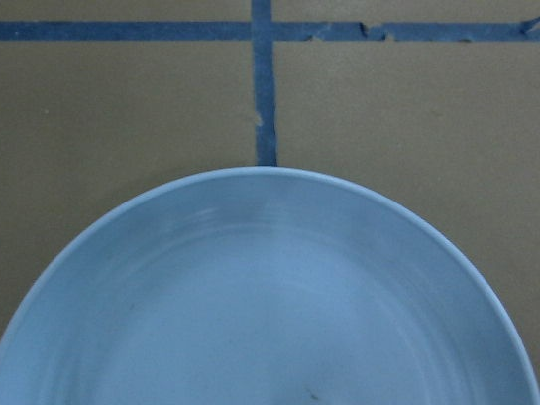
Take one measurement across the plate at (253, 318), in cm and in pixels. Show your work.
True size ≈ 18.3 cm
Edges: (10, 321), (511, 321)
Size in pixels = 511 - 10 = 501 px
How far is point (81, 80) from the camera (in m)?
0.207
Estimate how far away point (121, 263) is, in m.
0.181
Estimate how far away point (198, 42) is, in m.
0.213
